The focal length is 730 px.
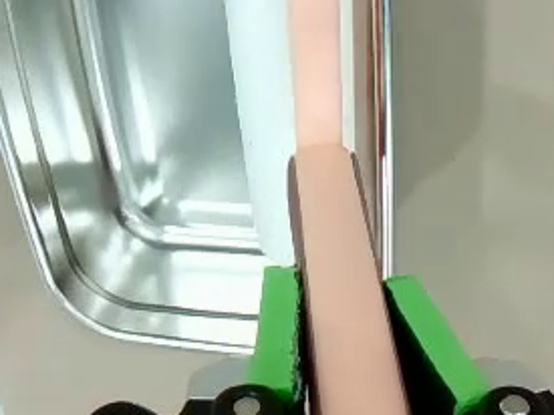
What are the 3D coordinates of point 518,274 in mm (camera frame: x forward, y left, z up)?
(282, -96, -28)

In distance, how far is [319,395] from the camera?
0.402 feet

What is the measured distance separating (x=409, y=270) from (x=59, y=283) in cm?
13.7

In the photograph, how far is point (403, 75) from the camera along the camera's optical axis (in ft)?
0.812

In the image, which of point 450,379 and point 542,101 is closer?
point 450,379

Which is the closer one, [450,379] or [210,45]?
[450,379]

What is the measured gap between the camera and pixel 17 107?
23.3cm

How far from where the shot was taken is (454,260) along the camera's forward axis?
0.285 meters

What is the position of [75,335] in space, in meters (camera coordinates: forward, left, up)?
(0.362, 0.104, -0.066)

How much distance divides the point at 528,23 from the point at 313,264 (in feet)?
0.433

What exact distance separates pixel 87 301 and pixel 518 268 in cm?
16.8

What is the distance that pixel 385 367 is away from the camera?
0.125 m

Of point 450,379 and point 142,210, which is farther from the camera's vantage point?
point 142,210

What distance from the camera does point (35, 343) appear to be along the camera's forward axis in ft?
1.233

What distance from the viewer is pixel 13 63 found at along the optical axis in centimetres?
22.8

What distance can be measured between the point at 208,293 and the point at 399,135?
94mm

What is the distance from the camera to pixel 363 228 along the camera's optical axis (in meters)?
0.156
